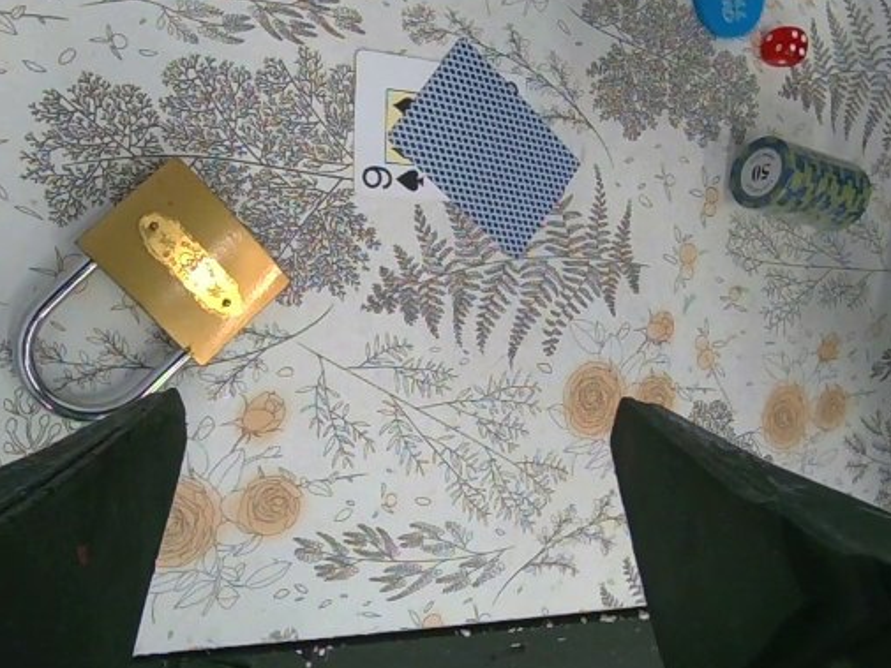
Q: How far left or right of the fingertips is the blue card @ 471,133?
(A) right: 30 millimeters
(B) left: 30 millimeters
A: A
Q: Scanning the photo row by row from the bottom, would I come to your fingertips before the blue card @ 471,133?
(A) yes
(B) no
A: A
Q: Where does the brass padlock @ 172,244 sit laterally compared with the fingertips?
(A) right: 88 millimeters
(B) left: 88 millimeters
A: B
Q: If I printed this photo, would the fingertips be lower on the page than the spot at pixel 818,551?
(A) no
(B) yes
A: A
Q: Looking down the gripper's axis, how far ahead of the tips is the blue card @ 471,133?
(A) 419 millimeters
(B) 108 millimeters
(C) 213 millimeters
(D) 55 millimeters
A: C
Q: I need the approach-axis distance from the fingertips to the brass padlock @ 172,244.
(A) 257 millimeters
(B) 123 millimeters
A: B
